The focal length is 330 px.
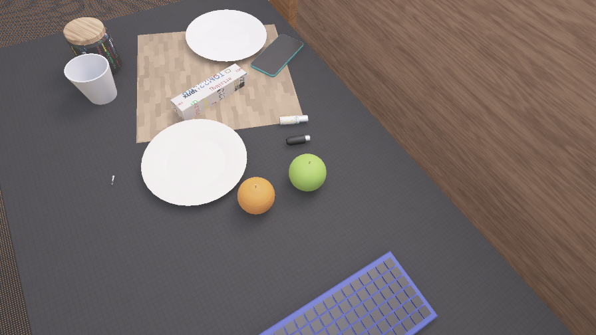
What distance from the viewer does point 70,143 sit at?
2.289 feet

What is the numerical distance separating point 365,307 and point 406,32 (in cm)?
68.0

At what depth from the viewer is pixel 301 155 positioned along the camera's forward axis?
653 millimetres

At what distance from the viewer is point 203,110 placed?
767 mm

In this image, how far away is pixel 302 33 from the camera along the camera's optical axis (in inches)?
51.39

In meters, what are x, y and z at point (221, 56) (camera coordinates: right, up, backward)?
(-0.197, 0.289, -0.853)

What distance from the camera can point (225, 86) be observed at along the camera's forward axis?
0.767 meters

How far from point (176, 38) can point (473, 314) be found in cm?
93.3

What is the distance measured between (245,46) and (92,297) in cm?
67.4

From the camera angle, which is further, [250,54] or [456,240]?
[250,54]

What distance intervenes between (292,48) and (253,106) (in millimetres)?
227

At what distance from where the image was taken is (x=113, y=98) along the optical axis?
765mm

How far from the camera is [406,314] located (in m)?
0.555

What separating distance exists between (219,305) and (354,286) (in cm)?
23.4

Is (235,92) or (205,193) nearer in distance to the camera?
(205,193)

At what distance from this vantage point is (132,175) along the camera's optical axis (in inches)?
26.38

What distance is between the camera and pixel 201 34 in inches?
35.33

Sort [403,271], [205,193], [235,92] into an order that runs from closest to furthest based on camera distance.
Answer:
[403,271]
[205,193]
[235,92]

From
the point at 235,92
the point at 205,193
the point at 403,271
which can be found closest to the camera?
the point at 403,271

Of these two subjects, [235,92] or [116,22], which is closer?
[235,92]

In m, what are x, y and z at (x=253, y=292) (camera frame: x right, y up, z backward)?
(-0.077, -0.216, -0.571)

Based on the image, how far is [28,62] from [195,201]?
588 mm

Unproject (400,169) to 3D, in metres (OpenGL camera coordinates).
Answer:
(0.225, -0.005, -0.727)
